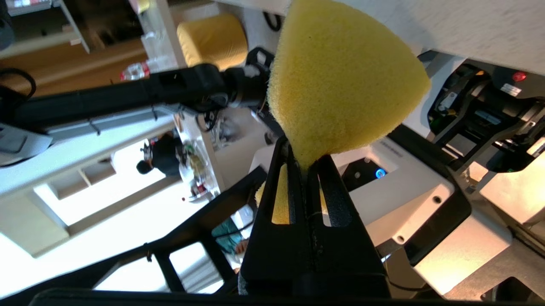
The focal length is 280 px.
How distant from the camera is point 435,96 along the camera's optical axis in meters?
0.963

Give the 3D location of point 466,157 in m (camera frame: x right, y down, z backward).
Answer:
(0.568, 0.012, -0.799)

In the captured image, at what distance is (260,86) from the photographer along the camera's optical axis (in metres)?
0.596

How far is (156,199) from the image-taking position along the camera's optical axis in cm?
379.9

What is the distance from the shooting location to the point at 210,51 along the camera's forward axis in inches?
84.31

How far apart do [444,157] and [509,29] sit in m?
0.289

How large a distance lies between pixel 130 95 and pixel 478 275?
1.978ft

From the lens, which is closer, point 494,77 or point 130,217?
point 494,77

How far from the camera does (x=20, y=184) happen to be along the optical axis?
9.311ft

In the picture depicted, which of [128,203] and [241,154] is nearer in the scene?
[241,154]

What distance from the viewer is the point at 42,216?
10.345ft

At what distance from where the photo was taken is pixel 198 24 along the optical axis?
6.950 feet

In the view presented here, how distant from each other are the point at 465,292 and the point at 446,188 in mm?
151

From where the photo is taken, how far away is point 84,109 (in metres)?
0.449

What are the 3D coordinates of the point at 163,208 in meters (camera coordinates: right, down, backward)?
(-1.490, 0.746, -3.747)

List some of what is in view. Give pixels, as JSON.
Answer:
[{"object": "sponge", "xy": [341, 85]}]

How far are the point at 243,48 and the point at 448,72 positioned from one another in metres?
1.715

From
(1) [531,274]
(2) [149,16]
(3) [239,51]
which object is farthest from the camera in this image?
(3) [239,51]
